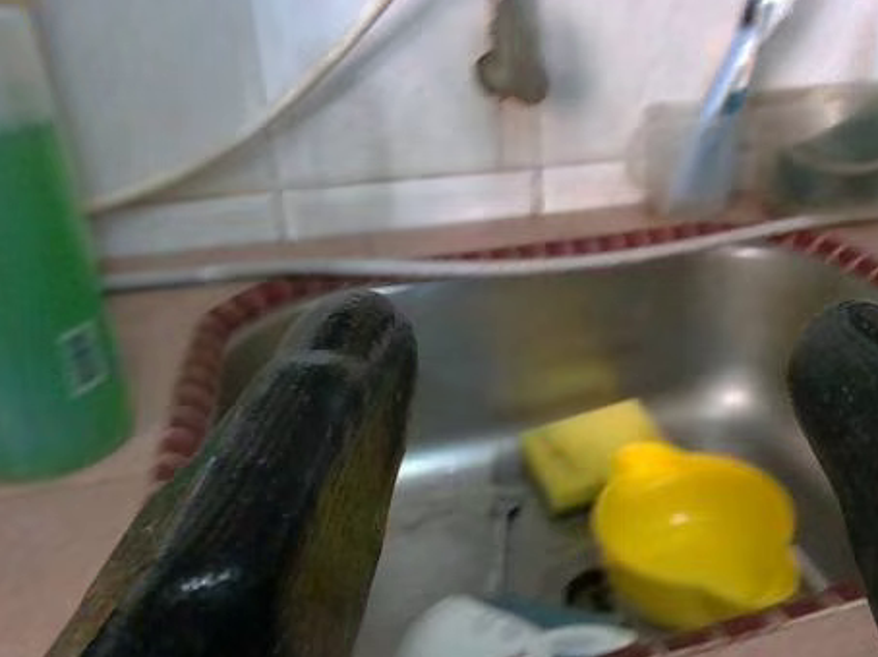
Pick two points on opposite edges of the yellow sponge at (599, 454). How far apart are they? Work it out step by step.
Physical span ≈ 9.5 cm
Edges: (534, 476), (660, 434)
Apparent span = sqrt((660 - 534)^2 + (476 - 434)^2) = 133 px
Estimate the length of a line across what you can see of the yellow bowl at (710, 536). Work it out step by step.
Physical span ≈ 10.5 cm
Edges: (596, 536), (791, 536)
Apparent span = 791 - 596 = 195 px
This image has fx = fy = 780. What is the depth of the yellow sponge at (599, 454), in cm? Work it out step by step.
Depth = focal length * physical span / apparent span = 780 * 9.5 / 133 = 55.7 cm
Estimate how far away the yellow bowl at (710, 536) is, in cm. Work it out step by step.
Depth = focal length * physical span / apparent span = 780 * 10.5 / 195 = 42.0 cm
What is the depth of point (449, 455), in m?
0.550
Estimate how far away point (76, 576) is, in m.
0.255
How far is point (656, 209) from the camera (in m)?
0.596
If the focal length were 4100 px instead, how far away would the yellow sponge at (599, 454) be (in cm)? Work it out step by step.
Depth = focal length * physical span / apparent span = 4100 * 9.5 / 133 = 292.9 cm
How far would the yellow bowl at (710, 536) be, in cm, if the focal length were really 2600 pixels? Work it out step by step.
Depth = focal length * physical span / apparent span = 2600 * 10.5 / 195 = 140.0 cm
